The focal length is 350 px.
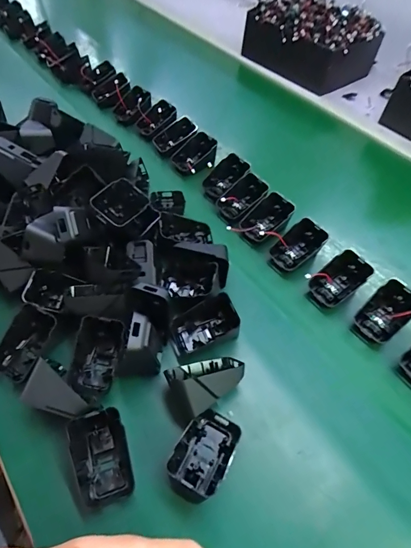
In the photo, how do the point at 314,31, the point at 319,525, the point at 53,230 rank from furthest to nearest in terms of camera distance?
the point at 314,31 > the point at 53,230 > the point at 319,525

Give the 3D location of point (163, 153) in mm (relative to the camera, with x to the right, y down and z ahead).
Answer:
(-66, -189, 554)

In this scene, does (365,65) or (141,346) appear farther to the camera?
(365,65)

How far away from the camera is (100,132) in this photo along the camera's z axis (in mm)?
513

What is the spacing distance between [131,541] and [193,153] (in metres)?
0.48

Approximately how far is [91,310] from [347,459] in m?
0.27

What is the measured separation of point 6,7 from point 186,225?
2.688 ft

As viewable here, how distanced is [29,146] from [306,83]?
52.4 centimetres

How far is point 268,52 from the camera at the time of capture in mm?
701

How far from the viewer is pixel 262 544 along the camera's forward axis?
0.28 metres

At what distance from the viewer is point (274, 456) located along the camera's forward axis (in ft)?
1.02

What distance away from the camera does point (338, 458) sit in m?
0.31

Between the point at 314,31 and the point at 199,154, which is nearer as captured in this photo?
the point at 199,154

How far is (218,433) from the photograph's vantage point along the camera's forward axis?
31.8 cm

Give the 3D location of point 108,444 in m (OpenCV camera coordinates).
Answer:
(-0.084, 0.147, 0.305)

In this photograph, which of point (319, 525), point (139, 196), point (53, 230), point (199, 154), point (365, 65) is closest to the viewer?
point (319, 525)

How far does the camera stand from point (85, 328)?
341 millimetres

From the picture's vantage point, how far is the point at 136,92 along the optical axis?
603 mm

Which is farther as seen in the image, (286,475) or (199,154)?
(199,154)

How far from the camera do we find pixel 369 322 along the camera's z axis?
0.39 m

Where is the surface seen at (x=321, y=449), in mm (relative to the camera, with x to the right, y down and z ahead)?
(103, 155, 312)

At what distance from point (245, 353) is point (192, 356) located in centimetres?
5.5

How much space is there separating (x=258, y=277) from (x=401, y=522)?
0.26m
